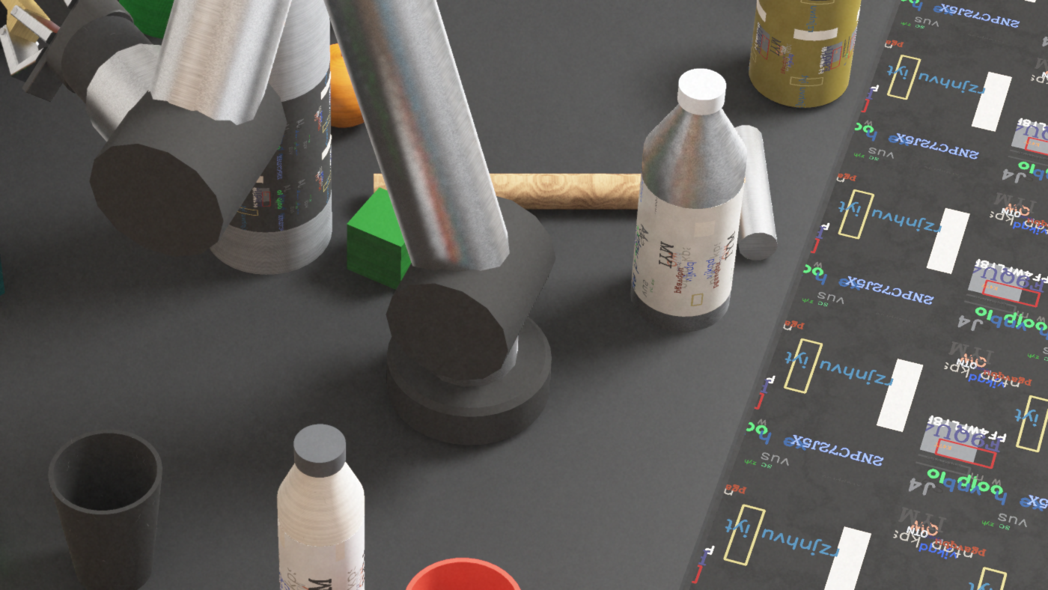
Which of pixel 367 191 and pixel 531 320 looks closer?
pixel 531 320

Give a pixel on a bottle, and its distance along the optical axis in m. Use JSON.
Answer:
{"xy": [689, 210], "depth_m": 1.923}

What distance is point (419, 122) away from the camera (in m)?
1.772

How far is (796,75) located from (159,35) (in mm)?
471

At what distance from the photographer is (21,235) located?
204.5 cm

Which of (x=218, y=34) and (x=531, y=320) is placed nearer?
(x=218, y=34)

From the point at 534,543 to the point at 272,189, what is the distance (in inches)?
11.95

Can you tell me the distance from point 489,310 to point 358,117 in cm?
32.1

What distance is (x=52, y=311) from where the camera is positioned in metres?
1.994

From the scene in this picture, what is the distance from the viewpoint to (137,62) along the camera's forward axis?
1701 mm

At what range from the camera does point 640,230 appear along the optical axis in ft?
6.453

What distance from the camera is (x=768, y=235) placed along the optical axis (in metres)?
2.038

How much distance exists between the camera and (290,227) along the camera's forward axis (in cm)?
200.0

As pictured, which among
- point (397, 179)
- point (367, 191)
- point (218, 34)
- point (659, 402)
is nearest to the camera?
point (218, 34)

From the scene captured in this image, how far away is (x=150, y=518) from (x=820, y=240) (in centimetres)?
156.8

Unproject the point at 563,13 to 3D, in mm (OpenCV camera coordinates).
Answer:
(30, -212, 2235)

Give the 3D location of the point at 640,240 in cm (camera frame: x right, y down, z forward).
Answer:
(7.7, -3.6, 197.2)

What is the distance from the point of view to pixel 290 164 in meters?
1.960
